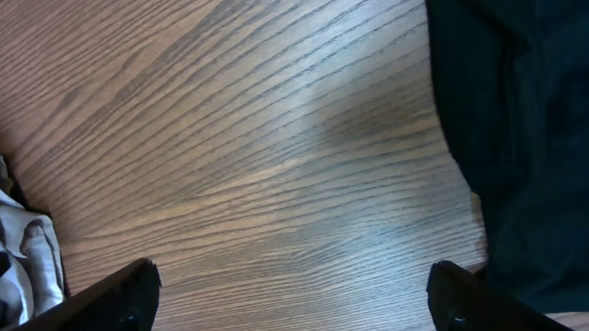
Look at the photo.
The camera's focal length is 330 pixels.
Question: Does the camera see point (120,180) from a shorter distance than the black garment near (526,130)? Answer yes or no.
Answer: no

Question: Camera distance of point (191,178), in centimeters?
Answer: 26.6

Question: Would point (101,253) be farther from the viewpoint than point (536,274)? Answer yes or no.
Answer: yes

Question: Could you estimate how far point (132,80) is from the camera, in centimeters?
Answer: 24.9

